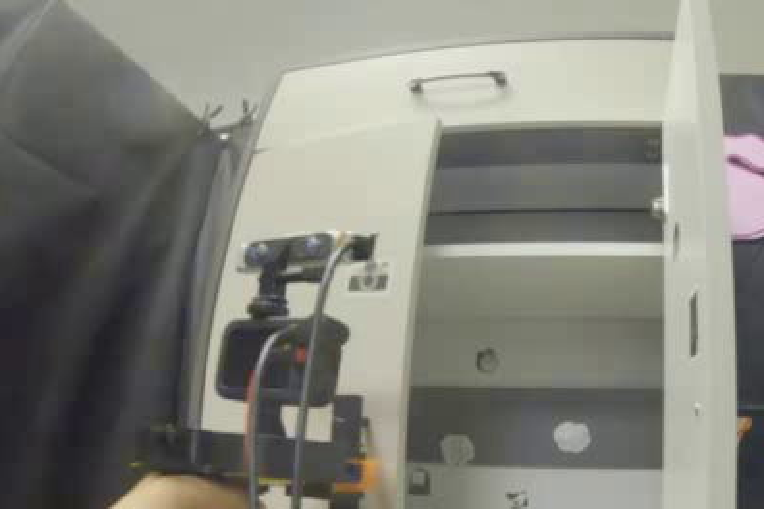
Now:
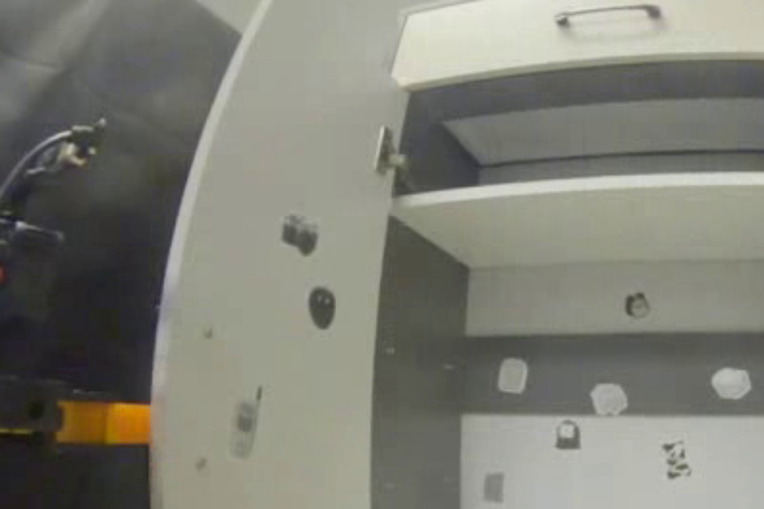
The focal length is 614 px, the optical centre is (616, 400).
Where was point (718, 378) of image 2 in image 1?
[560, 432]
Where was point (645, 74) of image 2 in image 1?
[490, 140]
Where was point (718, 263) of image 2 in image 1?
[564, 319]
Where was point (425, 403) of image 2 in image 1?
hidden
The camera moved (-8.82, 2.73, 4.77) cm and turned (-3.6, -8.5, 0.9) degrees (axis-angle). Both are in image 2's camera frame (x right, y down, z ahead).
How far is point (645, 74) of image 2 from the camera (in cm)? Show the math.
Match in image 1: (490, 140)
Lens distortion: too large to triangulate
Estimated depth ≈ 57.0 cm
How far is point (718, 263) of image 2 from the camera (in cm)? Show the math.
Match in image 1: (564, 319)
Lens distortion: too large to triangulate
Estimated depth ≈ 81.9 cm
